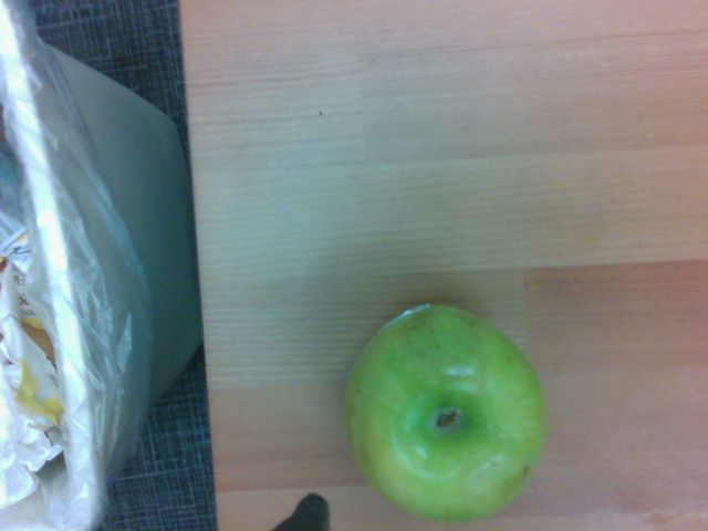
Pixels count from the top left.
Operator: Does the point at 135,334 lie farther from the camera than the point at 149,144? Reply YES or NO.
Robot: NO
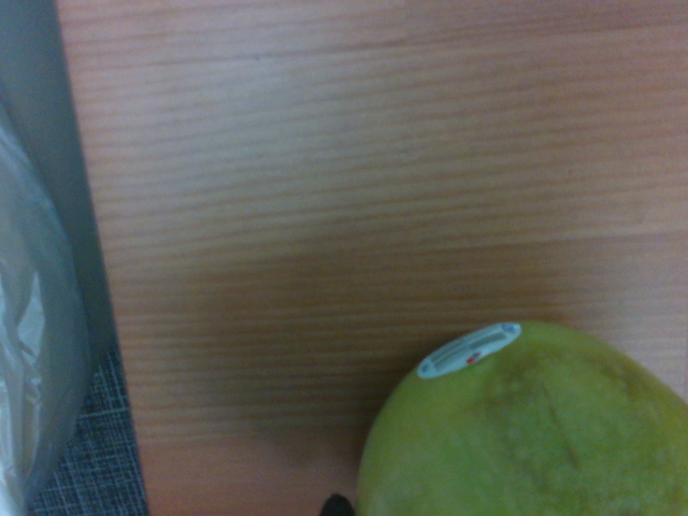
Operator: Does the point at 83,472 lie farther from the camera than the point at 418,340? Reply YES or NO.
Robot: YES
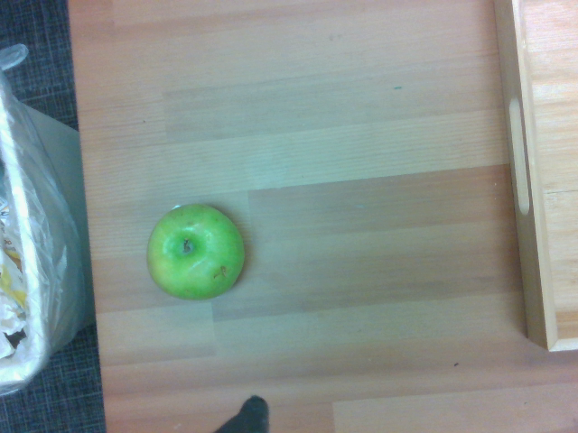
Operator: Does the point at 78,55 lie farther from the camera than the point at 56,409? Reply YES or NO.
Robot: NO
